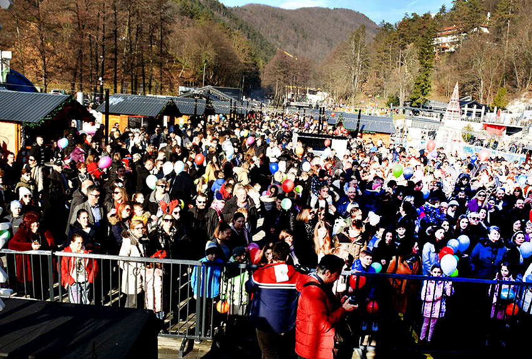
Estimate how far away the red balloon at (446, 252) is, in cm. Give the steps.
Edges: (438, 255), (453, 249)
True size ≈ 21.5 cm
Size in the image = √((453 - 438)² + (255 - 249)²) = 16 px
Focal length ≈ 420 px
Distance from the camera = focal length × true size / size in the image = 420 × 21.5 / 16 = 564.4 cm
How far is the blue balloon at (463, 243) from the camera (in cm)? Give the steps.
Edges: (463, 234), (463, 252)
True size ≈ 29.0 cm
Size in the image = 252 - 234 = 18 px
Distance from the camera = focal length × true size / size in the image = 420 × 29.0 / 18 = 676.7 cm
